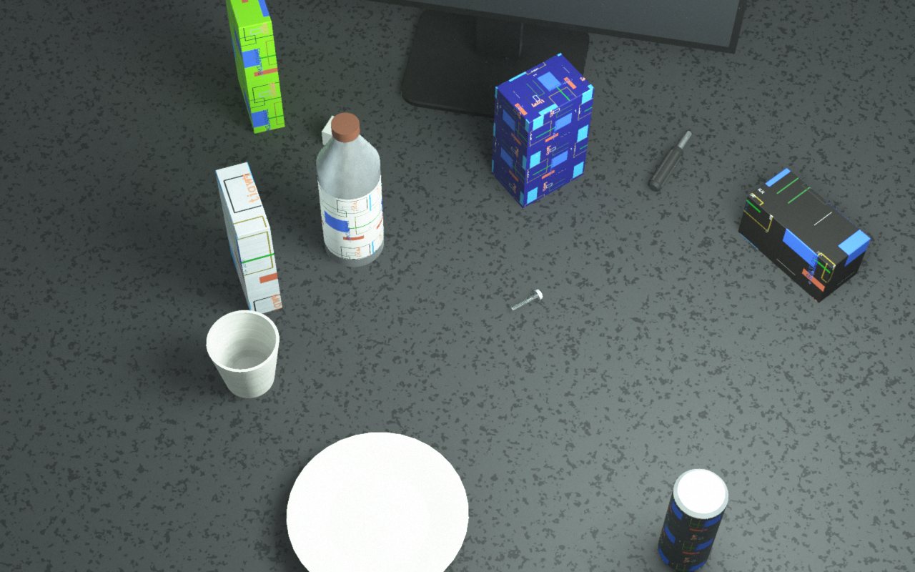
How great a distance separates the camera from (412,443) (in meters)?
1.652

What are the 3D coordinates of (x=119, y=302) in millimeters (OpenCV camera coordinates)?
(-384, 18, 1773)

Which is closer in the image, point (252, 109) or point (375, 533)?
point (375, 533)

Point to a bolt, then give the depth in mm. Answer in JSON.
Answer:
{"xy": [528, 299], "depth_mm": 1771}

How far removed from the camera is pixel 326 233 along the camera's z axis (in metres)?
1.775

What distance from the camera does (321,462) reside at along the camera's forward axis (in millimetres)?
1640

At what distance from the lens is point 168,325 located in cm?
175.7

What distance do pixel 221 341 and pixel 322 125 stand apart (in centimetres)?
35.6

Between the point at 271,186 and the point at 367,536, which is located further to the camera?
the point at 271,186

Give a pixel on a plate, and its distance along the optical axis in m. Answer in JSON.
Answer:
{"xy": [377, 508], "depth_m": 1.630}

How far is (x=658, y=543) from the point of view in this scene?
63.15 inches

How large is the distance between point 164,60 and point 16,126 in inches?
7.98

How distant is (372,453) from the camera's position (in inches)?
65.13

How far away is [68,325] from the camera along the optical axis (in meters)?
1.755

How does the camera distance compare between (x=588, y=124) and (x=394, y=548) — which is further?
(x=588, y=124)

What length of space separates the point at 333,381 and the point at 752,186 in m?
0.560

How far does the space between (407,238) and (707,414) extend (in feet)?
1.326

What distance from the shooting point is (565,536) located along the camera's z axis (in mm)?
1619

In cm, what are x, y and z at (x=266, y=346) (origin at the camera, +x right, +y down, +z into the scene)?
(-20.8, 6.6, 170.5)
